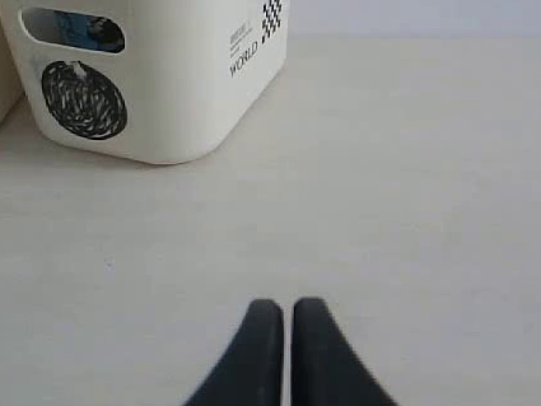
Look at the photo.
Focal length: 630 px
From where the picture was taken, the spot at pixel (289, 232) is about 16.1 inches away.
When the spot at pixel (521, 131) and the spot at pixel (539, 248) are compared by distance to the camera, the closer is the spot at pixel (539, 248).
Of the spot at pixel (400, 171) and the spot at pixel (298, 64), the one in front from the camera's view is the spot at pixel (400, 171).
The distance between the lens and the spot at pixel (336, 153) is 19.0 inches.
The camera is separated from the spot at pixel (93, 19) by 18.1 inches.
